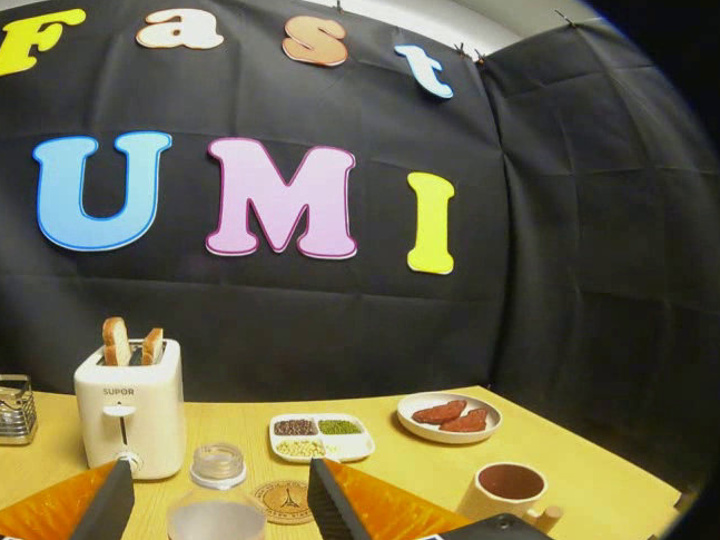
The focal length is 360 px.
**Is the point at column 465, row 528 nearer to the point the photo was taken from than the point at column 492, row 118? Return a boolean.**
True

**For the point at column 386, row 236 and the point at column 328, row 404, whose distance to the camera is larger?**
The point at column 386, row 236

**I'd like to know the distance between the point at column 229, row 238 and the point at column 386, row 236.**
39 cm

